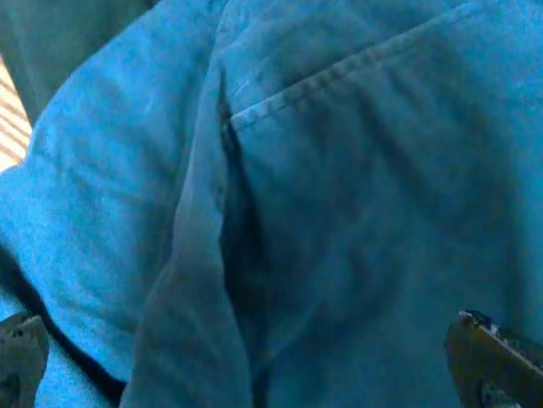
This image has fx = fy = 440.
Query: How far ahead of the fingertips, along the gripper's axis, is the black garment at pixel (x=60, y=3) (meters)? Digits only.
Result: 0.173
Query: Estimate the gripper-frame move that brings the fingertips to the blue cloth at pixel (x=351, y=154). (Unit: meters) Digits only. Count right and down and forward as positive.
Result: +0.044, -0.001, +0.102
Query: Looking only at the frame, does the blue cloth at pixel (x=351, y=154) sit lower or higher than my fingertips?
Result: higher
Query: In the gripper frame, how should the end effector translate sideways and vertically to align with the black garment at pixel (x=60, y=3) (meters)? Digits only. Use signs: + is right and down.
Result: -0.099, -0.057
